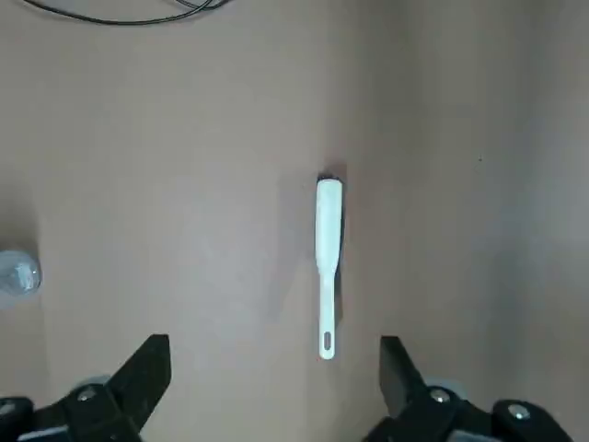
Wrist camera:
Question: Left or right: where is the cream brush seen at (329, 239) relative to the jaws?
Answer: Right.

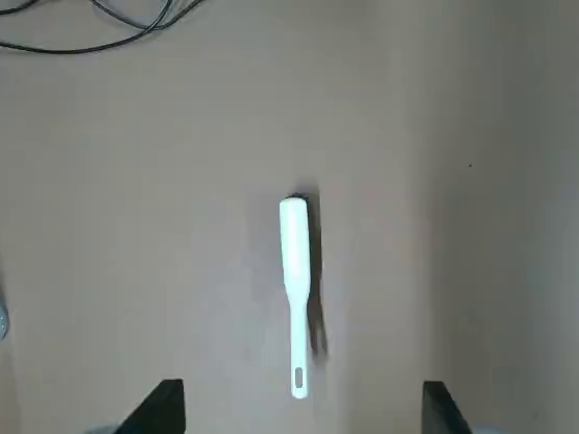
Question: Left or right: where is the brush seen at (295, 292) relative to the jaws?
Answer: Left.

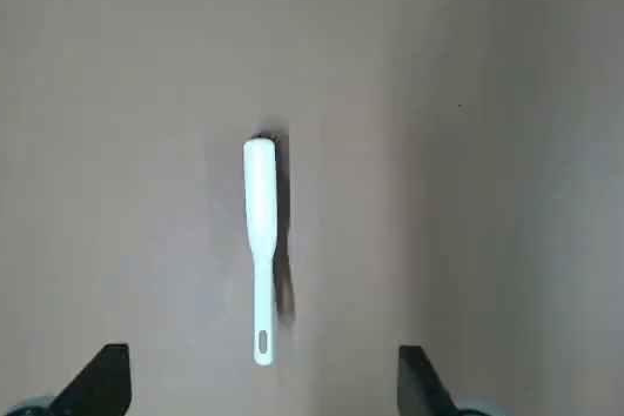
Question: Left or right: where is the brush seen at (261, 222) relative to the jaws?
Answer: Left.

